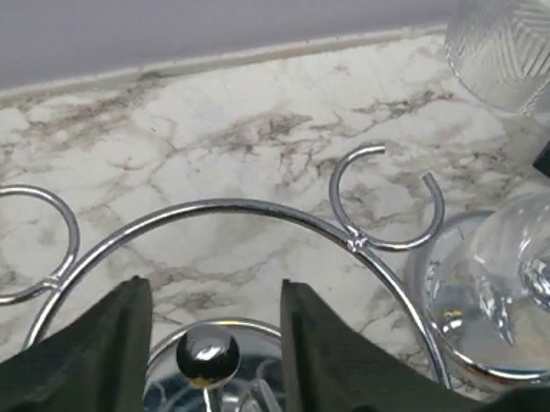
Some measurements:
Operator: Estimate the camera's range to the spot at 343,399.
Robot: 7.8cm
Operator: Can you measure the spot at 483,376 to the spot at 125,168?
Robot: 32.9cm
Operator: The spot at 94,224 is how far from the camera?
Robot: 45.2cm
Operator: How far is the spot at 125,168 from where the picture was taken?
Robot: 47.8cm
